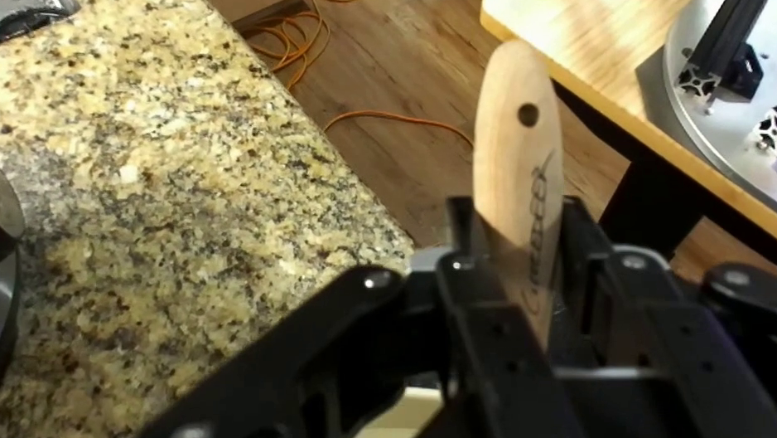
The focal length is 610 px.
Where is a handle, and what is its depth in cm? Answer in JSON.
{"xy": [517, 182], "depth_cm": 14.8}
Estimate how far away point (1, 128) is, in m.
0.45
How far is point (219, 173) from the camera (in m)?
0.43
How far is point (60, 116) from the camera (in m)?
0.46
